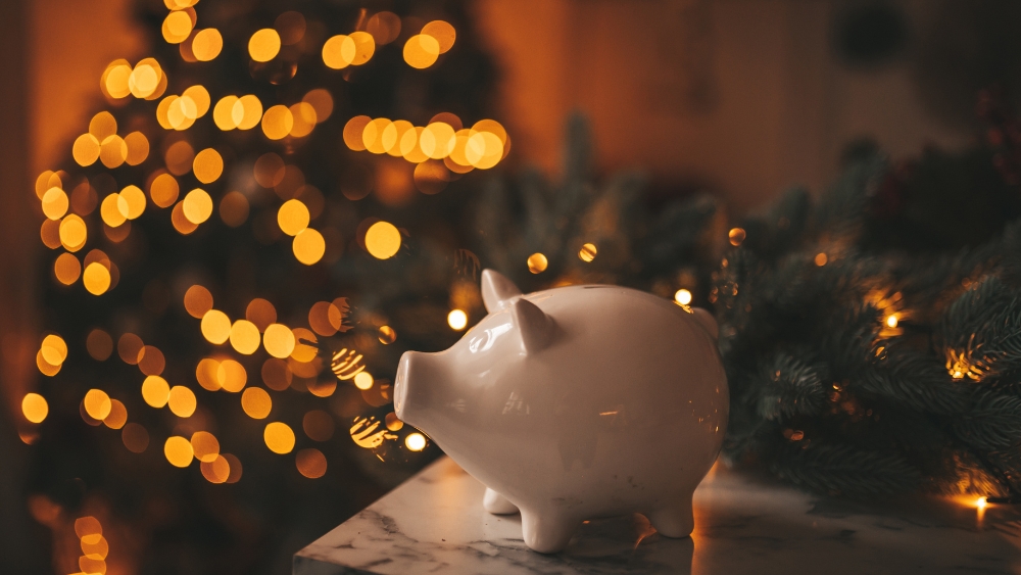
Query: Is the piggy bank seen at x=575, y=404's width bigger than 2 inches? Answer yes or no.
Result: yes
